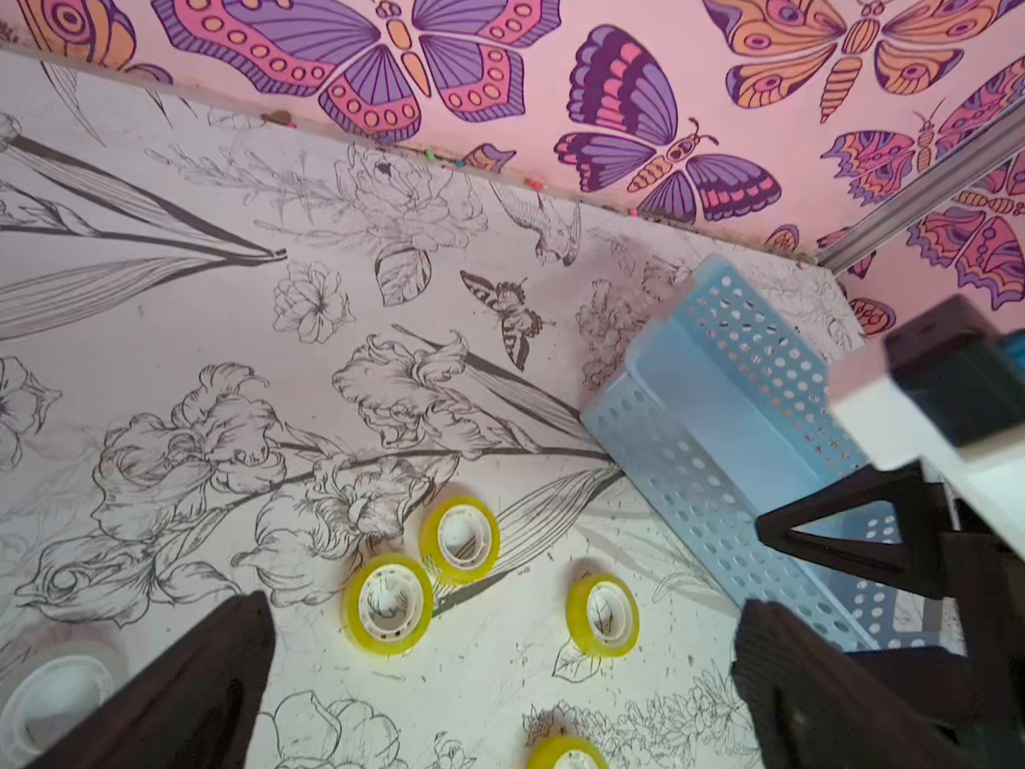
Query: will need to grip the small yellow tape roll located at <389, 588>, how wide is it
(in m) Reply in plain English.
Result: 0.05 metres or so.
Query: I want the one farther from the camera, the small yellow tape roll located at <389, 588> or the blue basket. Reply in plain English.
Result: Probably the blue basket.
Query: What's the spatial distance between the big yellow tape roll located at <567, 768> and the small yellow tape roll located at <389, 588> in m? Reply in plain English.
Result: Best guess: 0.14 metres.
